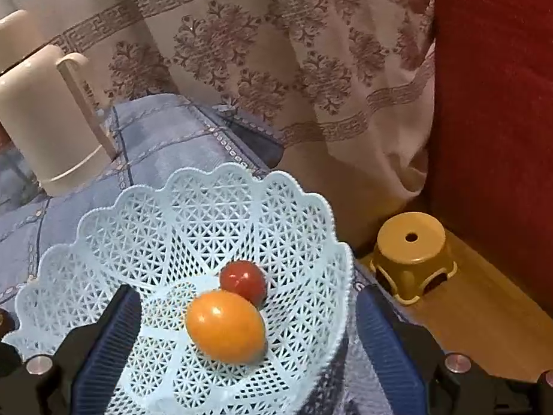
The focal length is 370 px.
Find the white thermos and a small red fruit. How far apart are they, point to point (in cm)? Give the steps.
White thermos: at (45, 122), depth ≈ 40.6 cm
Small red fruit: at (243, 279), depth ≈ 21.7 cm
Gap in the image plane ≈ 28.5 cm
Depth gap = 40.6 − 21.7 = 18.9 cm
Distance = √(gap in the image plane² + depth gap²) = √(28.5² + 18.9²) = 34.2 cm
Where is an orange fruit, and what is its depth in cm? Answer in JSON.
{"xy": [226, 326], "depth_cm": 17.9}
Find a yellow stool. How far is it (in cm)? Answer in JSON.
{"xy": [414, 253], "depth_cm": 90.8}
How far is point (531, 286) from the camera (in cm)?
75.1
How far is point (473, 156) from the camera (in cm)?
85.1
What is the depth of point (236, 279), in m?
0.217
